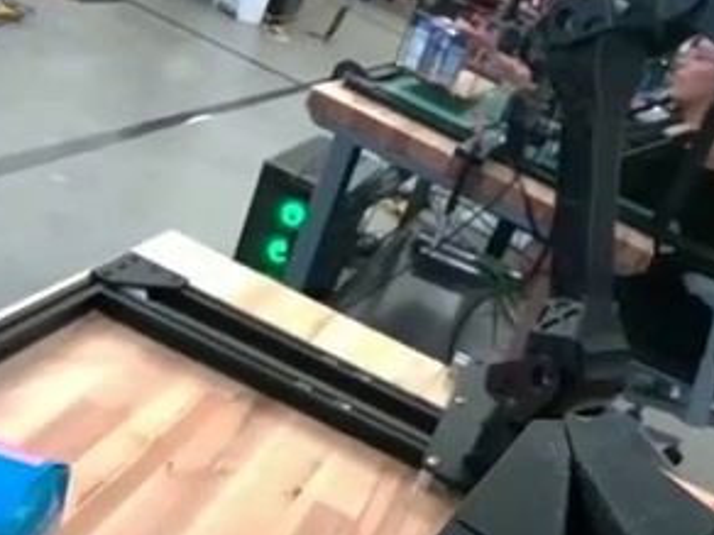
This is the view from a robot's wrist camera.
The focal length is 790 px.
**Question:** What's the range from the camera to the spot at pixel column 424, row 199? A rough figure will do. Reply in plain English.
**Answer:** Maybe 10 feet.

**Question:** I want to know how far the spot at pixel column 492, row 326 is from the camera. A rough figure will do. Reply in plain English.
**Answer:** 8 feet or so.

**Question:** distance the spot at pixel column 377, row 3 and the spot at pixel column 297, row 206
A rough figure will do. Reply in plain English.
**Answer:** The distance is about 12 feet.

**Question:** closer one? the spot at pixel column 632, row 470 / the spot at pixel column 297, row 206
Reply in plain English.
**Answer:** That would be the spot at pixel column 632, row 470.

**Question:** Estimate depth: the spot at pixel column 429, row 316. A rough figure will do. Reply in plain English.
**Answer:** About 8 feet from the camera.

